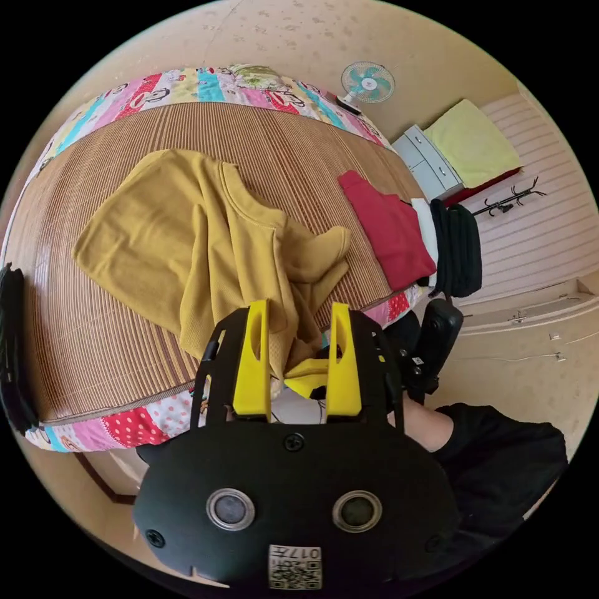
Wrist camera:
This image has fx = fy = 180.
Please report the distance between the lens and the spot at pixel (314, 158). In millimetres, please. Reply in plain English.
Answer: The camera is separated from the spot at pixel (314, 158) by 478 millimetres.
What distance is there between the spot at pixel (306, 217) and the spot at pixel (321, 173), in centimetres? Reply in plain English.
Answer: The vector from the spot at pixel (306, 217) to the spot at pixel (321, 173) has a length of 22.4 centimetres.
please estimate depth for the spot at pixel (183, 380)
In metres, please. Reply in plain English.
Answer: The spot at pixel (183, 380) is at a depth of 0.238 metres.
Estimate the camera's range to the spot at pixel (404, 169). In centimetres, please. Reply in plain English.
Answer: The z-distance from the camera to the spot at pixel (404, 169) is 83.9 centimetres.
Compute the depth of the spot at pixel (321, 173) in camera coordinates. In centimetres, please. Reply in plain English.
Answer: The camera sees the spot at pixel (321, 173) at a depth of 47.2 centimetres.
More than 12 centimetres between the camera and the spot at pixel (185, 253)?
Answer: Yes
